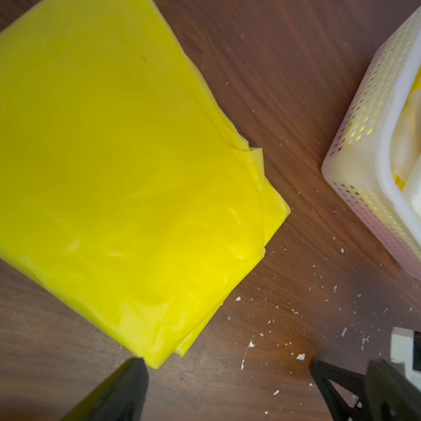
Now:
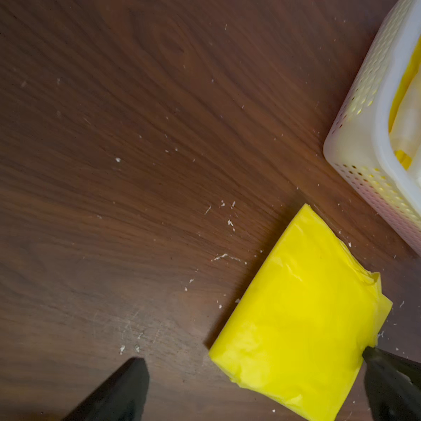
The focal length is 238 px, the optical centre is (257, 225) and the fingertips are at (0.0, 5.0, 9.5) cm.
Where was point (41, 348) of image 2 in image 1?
[37, 339]
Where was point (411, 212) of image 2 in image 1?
[402, 230]
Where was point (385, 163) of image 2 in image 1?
[385, 187]
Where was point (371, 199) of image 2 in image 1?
[364, 216]
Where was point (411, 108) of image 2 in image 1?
[403, 136]
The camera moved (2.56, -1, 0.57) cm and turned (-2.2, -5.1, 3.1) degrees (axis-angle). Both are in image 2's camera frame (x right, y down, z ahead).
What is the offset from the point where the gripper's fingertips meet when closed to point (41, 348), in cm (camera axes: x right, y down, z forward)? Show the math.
Same point in image 1: (37, 339)
Lens distortion: small
Corrected for the turn = (37, 339) rotated by (2.2, 5.1, -3.1) degrees = (82, 330)
Parallax in x = 82 − 41 = 41 px
Pixels from centre = 82 − 257 = -175 px
Depth = (focal length × move right − pixels from centre × move ahead) ÷ parallax = (238 × 2.56 − (-175) × 0.57) ÷ 41 = (609.28 − (-99.75)) ÷ 41 = 709.03 ÷ 41 = 17.3 cm
Right of the camera ≈ -15.8 cm
Down from the camera ≈ 8.4 cm
From the fingertips = (right, down, depth) − fingertips = (-15.8, 8.4, 17.3) − (0.0, 5.0, 9.5) = (-15.8, 3.4, 7.8) cm
If I closed now, would that point be between the fingertips? no
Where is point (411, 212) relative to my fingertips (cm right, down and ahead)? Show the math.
Same point in image 1: (402, 230)
Lens distortion: small
Corrected for the turn = (402, 230) rotated by (2.2, 5.1, -3.1) degrees = (433, 212)
Parallax in x = 433 − 411 = 22 px
Pixels from centre = 433 − 257 = 176 px
Depth = (focal length × move right − pixels from centre × move ahead) ÷ parallax = (238 × 2.56 − 176 × 0.57) ÷ 22 = (609.28 − 100.32) ÷ 22 = 508.96 ÷ 22 = 23.1 cm
Right of the camera = (x − centre x) × depth ÷ focal length = (411 − 257) × 23.1 ÷ 238 = 14.9 cm
Down from the camera = (y − centre y) × depth ÷ focal length = (212 − 225) × 23.1 ÷ 238 = -1.3 cm
From the fingertips = (right, down, depth) − fingertips = (14.9, -1.3, 23.1) − (0.0, 5.0, 9.5) = (14.9, -6.3, 13.6) cm
If I closed now, would that point be between the fingertips? no
